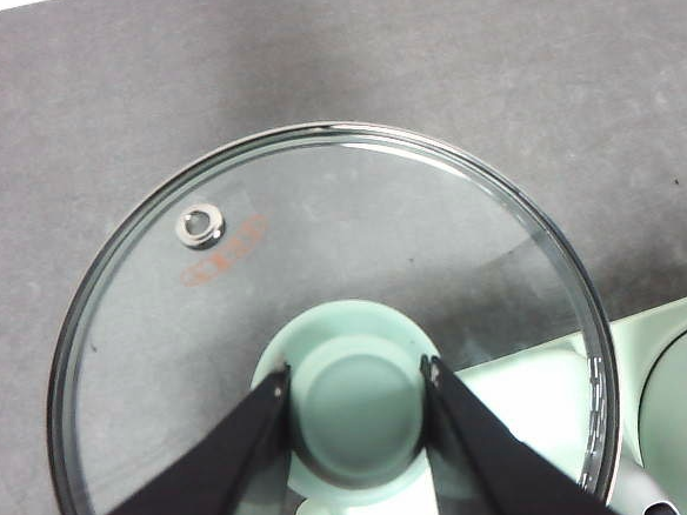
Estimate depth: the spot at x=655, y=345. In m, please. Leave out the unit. 0.331
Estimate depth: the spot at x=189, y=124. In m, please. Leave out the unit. 0.417
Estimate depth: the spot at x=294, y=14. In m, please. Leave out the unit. 0.443
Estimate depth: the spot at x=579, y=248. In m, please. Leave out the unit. 0.404
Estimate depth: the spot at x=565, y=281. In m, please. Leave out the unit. 0.172
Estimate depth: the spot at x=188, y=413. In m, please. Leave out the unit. 0.367
